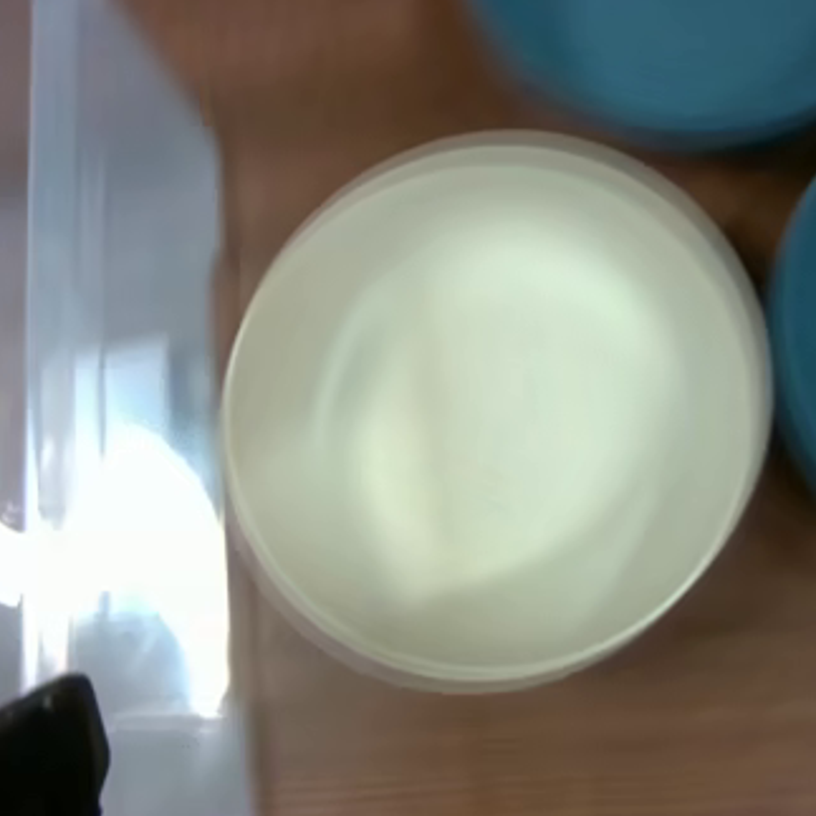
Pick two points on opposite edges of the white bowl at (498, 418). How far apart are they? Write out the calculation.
Physical size ≈ 20.8 cm
Opposite edges: (223, 411), (769, 411)
Size in pixels = 769 - 223 = 546 px
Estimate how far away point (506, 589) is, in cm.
32.7
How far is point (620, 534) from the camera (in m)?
0.324
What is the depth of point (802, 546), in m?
0.317
